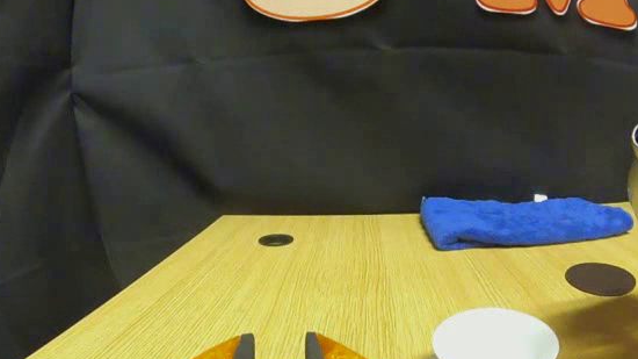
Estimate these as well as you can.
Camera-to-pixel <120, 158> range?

About 24.7 inches

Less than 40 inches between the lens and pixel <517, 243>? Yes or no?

Yes

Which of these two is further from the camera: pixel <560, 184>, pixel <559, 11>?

Pixel <560, 184>

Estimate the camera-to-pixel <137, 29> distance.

About 22.7 inches

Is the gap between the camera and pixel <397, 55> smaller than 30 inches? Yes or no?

Yes

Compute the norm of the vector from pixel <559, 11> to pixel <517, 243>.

About 18.2 inches

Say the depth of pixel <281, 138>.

About 25.6 inches

